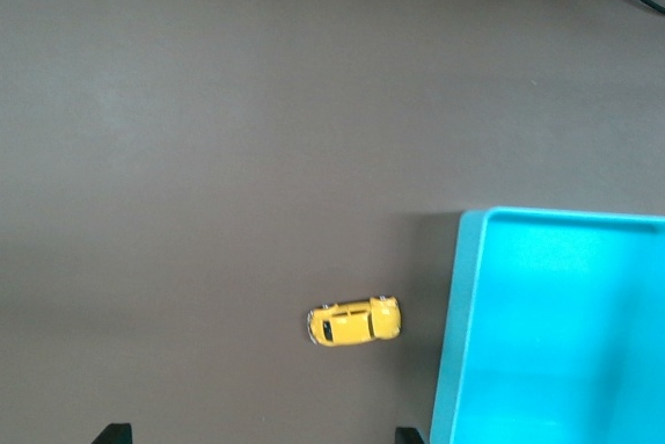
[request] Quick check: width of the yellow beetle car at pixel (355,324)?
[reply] Close to 4.8 centimetres.
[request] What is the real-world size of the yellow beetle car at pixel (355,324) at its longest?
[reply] It's about 10.9 centimetres long.
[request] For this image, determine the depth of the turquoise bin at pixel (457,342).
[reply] About 46.6 centimetres from the camera.
